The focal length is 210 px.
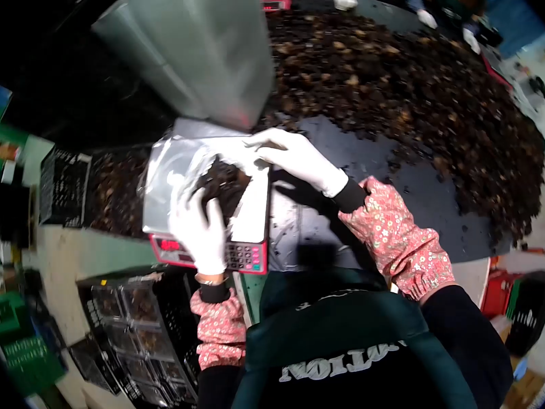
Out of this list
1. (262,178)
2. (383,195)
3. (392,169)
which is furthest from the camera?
(392,169)

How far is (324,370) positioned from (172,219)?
340 millimetres

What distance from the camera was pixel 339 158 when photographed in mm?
511

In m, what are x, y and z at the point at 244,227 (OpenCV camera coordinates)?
(-0.057, 0.046, 0.415)

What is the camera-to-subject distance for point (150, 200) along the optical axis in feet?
1.405

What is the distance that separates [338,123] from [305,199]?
0.220m

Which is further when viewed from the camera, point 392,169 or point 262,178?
point 392,169

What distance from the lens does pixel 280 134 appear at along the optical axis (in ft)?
0.979

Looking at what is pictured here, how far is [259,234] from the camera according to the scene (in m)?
0.411

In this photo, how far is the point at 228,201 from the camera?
1.227 feet

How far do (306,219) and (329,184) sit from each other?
0.218 metres

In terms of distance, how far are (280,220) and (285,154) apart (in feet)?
0.778

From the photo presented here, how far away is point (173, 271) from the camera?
499 mm

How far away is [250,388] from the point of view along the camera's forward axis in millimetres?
173

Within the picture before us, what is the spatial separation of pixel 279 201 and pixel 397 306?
36.5 centimetres

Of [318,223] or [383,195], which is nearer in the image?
[383,195]

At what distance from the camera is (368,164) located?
1.673ft

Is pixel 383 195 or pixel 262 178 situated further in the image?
pixel 262 178

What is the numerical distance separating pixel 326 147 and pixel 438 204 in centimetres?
38.4

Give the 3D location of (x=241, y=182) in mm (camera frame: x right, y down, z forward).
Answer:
(-58, -41, 388)

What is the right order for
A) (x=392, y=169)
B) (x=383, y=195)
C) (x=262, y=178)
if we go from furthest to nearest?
1. (x=392, y=169)
2. (x=262, y=178)
3. (x=383, y=195)

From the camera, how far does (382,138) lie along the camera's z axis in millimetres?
510

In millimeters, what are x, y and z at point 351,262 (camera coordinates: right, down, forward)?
(194, 142, 477)
